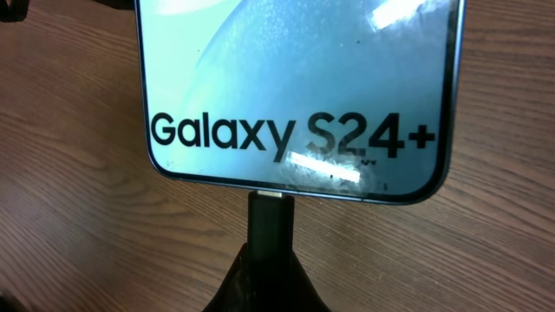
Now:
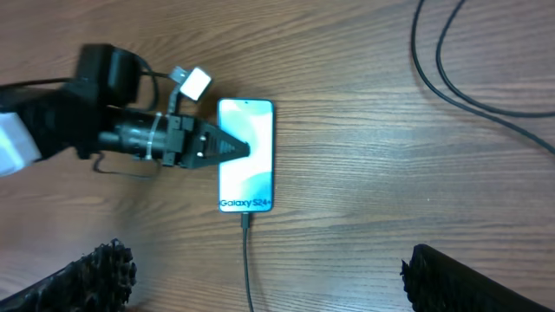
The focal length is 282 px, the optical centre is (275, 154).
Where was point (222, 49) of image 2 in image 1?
hidden
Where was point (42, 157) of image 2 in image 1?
moved
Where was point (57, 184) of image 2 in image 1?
[53, 116]
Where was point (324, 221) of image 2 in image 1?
out of view
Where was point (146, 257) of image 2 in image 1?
[127, 278]
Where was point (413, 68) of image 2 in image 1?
out of view
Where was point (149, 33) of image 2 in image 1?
out of view
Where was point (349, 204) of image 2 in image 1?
out of view
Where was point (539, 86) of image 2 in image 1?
out of view
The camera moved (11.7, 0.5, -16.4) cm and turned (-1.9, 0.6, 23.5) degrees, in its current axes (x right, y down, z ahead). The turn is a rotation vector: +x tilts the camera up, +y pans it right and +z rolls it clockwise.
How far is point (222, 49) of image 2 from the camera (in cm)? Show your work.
Same point in image 1: hidden, so can't triangulate
Depth by eye ~ 44.6 cm
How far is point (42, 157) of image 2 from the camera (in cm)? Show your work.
Same point in image 1: it moved, so can't triangulate
Depth by eye ~ 26.7 cm
